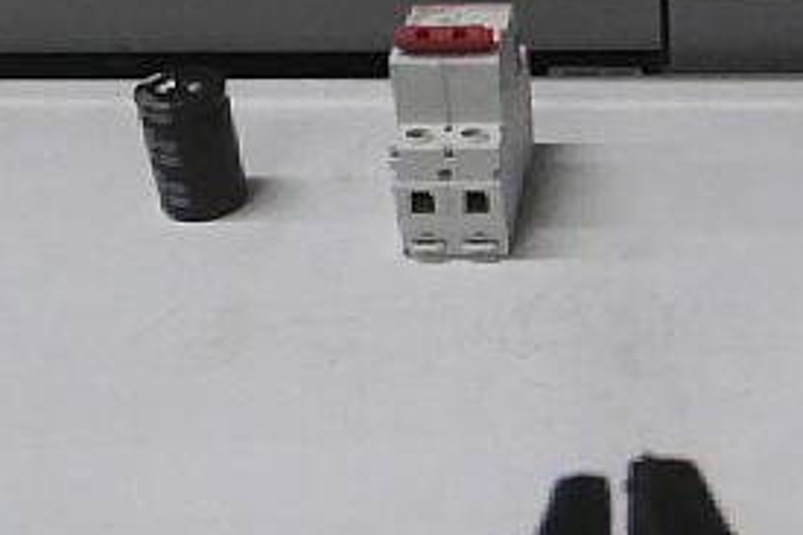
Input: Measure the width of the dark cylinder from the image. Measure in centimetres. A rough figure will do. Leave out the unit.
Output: 3
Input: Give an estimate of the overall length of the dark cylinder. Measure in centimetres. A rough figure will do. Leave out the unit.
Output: 5
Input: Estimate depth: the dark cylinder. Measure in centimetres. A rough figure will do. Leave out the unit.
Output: 48
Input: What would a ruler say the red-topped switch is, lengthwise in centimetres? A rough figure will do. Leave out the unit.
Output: 8
